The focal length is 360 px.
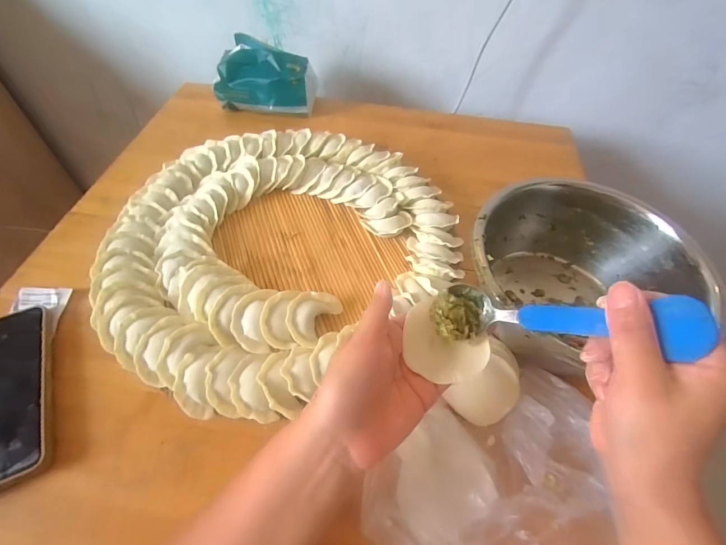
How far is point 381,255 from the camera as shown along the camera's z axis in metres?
0.430

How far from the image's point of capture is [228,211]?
1.495ft

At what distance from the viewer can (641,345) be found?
0.645 ft

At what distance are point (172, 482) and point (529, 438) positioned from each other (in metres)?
0.297

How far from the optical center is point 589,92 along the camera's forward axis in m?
0.702

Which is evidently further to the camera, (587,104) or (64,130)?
(64,130)

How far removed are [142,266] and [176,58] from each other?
577mm

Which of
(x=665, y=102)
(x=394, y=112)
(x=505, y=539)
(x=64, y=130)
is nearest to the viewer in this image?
(x=505, y=539)

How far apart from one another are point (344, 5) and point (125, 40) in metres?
0.457

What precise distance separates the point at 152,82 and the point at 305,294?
716 mm

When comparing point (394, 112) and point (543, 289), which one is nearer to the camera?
point (543, 289)

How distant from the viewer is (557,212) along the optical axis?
42.1 centimetres

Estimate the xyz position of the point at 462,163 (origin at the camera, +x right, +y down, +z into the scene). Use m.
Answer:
(0.152, -0.166, 0.555)

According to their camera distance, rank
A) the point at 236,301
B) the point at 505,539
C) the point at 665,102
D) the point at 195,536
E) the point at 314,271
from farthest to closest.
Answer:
1. the point at 665,102
2. the point at 314,271
3. the point at 236,301
4. the point at 505,539
5. the point at 195,536

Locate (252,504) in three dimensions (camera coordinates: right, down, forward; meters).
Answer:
(-0.065, 0.136, 0.214)

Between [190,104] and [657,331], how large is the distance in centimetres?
68.0

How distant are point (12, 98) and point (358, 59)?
855mm

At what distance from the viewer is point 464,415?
33.3 centimetres

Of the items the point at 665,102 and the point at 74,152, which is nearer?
the point at 665,102

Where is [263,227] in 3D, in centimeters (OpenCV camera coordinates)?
(-12.2, -5.5, 44.6)

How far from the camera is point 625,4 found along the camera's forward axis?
0.595 m

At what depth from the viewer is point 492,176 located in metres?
0.534

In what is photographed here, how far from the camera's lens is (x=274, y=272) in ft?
1.342
